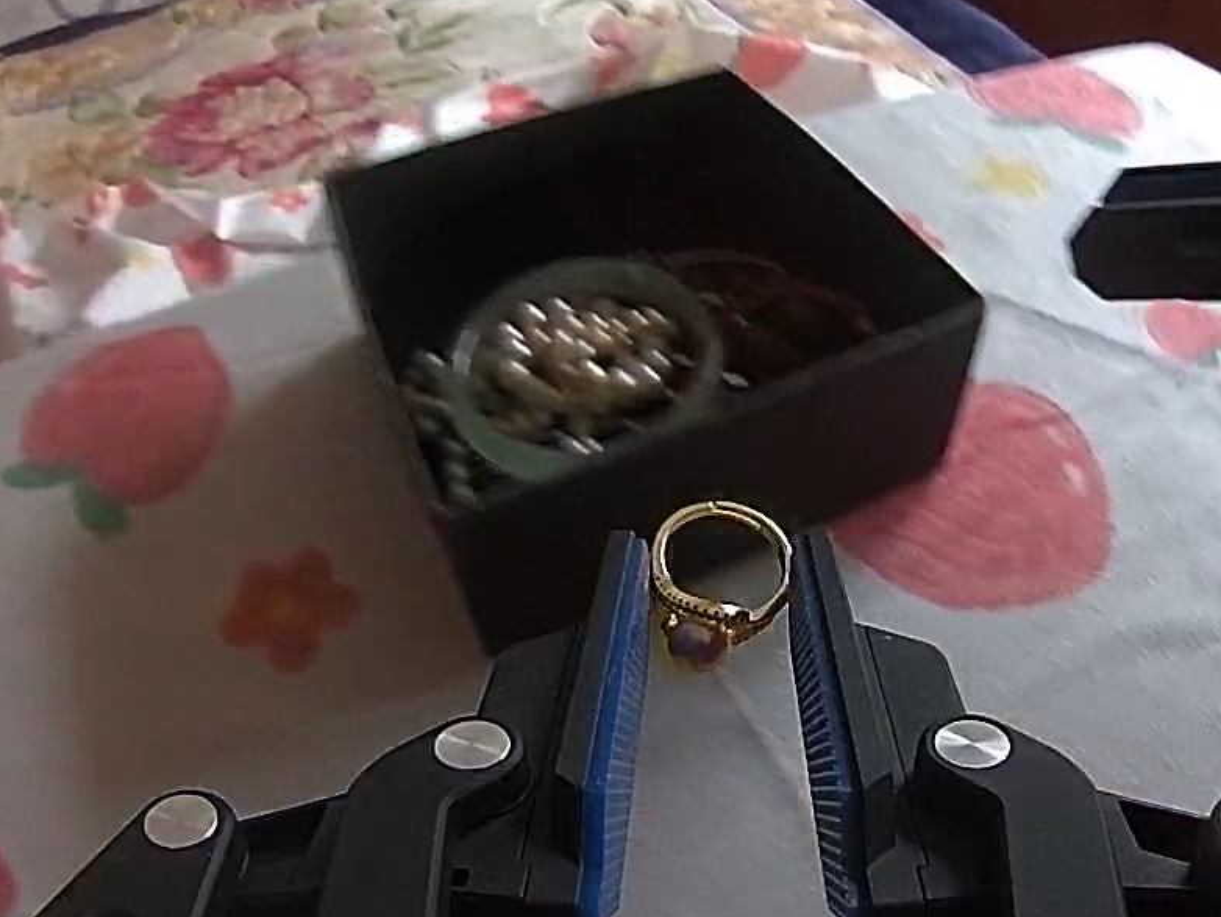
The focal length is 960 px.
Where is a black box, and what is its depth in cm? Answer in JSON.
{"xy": [675, 166], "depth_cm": 29.3}
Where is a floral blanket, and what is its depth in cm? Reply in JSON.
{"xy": [145, 166], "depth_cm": 87.5}
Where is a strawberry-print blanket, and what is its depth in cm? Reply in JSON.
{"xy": [111, 567], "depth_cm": 21.4}
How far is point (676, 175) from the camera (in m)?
0.29
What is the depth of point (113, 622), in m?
0.20
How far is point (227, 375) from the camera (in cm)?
26.9
